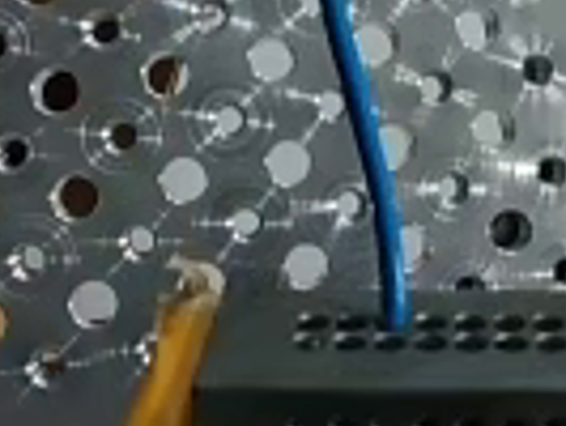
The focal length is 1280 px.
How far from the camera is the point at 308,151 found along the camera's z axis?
24.3cm

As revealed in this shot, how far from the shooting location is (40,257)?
9.53 inches

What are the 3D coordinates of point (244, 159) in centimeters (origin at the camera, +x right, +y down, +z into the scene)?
(-0.7, -1.0, 24.2)

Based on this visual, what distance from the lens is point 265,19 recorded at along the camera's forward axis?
241 millimetres

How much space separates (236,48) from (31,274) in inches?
2.20

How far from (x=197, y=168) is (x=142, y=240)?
1.7 centimetres

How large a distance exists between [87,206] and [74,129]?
1.4cm

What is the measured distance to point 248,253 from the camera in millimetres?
243

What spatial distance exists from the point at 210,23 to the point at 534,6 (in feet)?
0.204

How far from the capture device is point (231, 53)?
241 millimetres

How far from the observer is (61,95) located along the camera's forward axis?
0.243m

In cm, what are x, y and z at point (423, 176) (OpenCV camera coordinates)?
(2.7, -0.7, 24.4)

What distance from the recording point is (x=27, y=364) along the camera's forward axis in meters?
0.242

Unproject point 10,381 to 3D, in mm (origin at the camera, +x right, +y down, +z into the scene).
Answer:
(-49, 31, 242)

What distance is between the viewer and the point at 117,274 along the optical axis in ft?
0.795

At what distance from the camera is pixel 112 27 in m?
0.241
